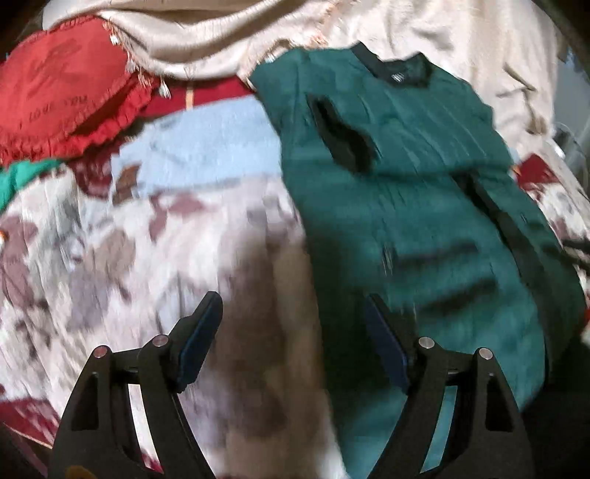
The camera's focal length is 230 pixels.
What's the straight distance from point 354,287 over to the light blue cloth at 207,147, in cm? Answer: 23.0 cm
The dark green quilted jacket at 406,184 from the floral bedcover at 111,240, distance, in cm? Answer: 33.1 cm
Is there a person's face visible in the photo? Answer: No, there is no face visible in the photo.
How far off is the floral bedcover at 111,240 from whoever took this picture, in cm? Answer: 20.0 cm
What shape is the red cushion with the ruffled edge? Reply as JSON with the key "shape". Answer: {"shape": "heart"}
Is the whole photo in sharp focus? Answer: No, much of the scene looks soft and blurry, while the gripper is clearer.
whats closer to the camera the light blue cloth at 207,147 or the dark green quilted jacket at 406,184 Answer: the dark green quilted jacket
